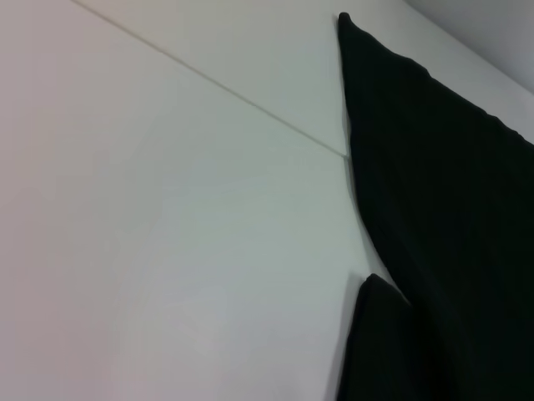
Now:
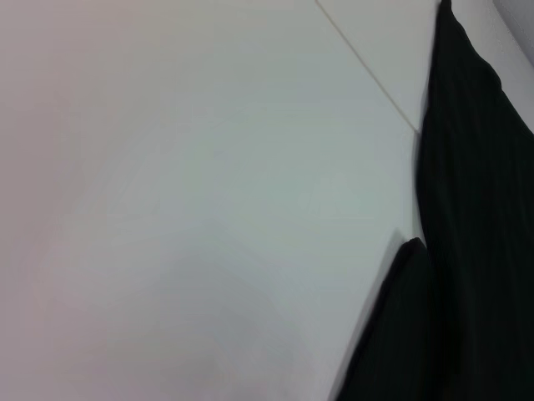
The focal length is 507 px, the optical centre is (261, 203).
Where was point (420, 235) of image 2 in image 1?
[378, 266]
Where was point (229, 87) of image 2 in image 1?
[103, 200]
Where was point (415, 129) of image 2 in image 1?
[343, 155]
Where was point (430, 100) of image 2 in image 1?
[353, 119]
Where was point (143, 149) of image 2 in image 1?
out of view
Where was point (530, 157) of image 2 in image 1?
[483, 132]
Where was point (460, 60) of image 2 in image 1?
[375, 66]
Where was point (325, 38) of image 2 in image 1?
[214, 103]
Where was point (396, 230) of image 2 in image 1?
[351, 272]
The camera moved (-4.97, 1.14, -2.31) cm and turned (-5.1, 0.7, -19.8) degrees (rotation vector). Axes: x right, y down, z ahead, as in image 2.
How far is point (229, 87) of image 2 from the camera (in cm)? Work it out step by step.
In image 1: (103, 200)
Lens distortion: small
With the camera's turn undone = (103, 200) rotated by (5.1, -0.7, 19.8) degrees = (113, 100)
Shift in x = 113 - 229 = -116 px
Pixels from centre = 113 - 261 = -148 px
Depth = (focal length * move right - pixels from centre * move ahead) / shift = (507 * (-4.97) - (-148) * (-2.31)) / (-116) = (-2519.79 - 341.88) / (-116) = -2861.67 / (-116) = 24.7 cm
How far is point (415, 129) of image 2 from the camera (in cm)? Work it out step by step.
In image 1: (343, 155)
Lens distortion: small
With the camera's turn undone = (343, 155) rotated by (5.1, -0.7, 19.8) degrees = (357, 140)
Shift in x = 357 - 415 = -58 px
Pixels from centre = 357 - 261 = 96 px
Depth = (focal length * move right - pixels from centre * move ahead) / shift = (507 * (-4.97) - 96 * (-2.31)) / (-58) = (-2519.79 - (-221.76)) / (-58) = -2298.03 / (-58) = 39.6 cm
